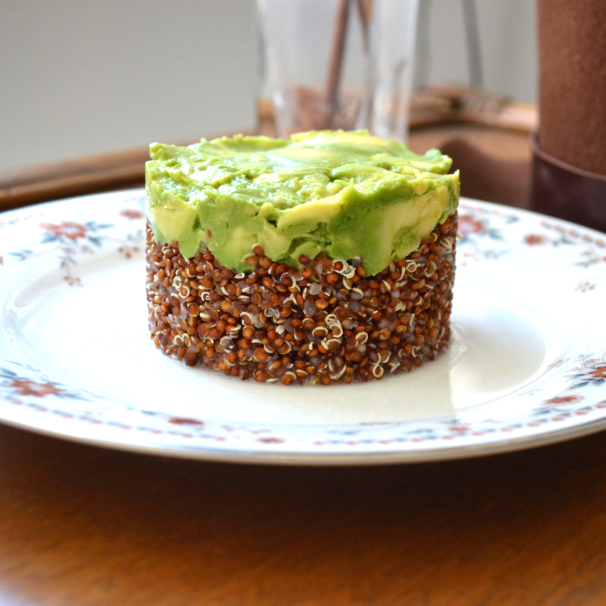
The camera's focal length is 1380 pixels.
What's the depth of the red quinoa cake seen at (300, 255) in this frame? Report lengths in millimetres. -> Its depth is about 352 mm.
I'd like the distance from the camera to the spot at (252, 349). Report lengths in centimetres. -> About 36.4 cm.
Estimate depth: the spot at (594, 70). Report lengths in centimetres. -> Maybe 44.7 cm.
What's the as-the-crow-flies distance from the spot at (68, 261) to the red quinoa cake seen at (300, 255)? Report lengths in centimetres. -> Looks like 10.3 cm.
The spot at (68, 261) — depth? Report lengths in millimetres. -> About 426 mm from the camera.
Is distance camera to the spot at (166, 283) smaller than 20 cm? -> No
